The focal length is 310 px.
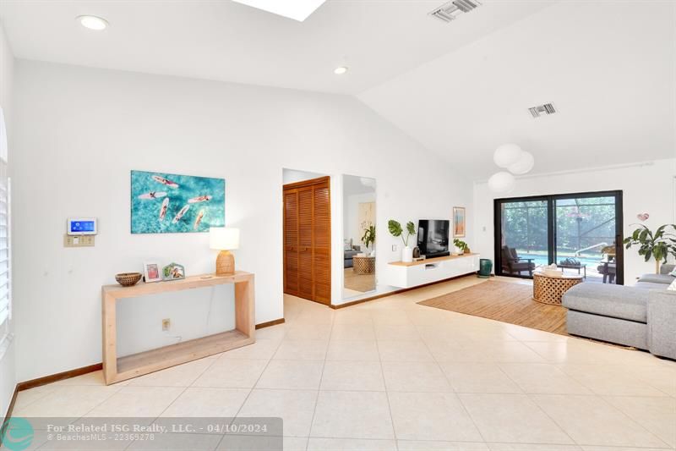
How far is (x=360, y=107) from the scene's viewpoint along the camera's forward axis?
5.28 meters

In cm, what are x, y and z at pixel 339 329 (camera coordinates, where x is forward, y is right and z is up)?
(399, 2, -133)

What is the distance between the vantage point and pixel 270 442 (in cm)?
194

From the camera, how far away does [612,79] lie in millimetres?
4004

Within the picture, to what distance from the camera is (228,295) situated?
3.72 m

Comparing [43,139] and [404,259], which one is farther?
[404,259]

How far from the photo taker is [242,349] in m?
3.35

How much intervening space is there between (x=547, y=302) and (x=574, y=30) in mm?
3925

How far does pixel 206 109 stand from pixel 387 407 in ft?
11.4

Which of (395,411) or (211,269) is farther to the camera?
(211,269)

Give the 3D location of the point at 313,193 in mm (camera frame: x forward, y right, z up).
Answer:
(5242, -405, 540)

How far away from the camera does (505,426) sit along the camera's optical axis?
2.07 metres

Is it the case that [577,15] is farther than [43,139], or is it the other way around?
[577,15]

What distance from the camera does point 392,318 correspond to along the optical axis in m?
4.46

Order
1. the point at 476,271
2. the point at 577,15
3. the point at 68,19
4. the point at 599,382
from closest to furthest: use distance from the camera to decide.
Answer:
the point at 68,19 → the point at 599,382 → the point at 577,15 → the point at 476,271

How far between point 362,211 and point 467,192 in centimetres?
420

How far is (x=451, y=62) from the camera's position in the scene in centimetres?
411

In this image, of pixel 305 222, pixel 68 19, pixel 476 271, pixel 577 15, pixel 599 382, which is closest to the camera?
pixel 68 19

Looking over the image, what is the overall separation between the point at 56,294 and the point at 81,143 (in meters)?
1.35

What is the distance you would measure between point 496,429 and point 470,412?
206 mm

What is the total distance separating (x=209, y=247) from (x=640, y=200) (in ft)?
24.9

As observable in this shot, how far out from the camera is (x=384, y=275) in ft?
18.7

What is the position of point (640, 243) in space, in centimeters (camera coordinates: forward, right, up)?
(559, 544, -32)
